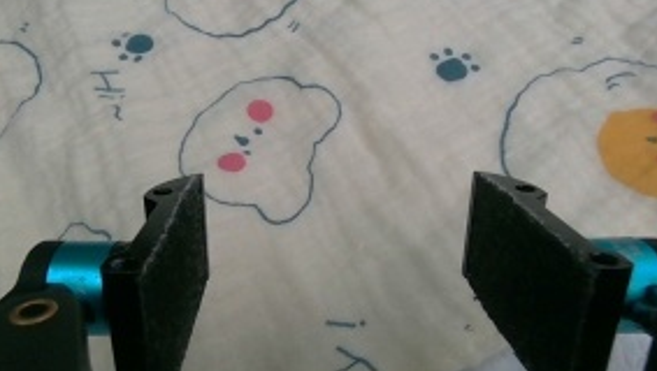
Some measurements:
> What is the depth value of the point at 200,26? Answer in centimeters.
I'd estimate 19.4 cm.
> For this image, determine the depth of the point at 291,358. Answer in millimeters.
It's about 120 mm away.
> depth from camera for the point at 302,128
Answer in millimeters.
Its depth is about 161 mm.
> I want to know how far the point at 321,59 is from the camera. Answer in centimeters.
About 17.9 cm.
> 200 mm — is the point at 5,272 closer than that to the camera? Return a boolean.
true
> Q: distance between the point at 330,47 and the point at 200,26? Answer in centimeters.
I'd say 5.3 cm.
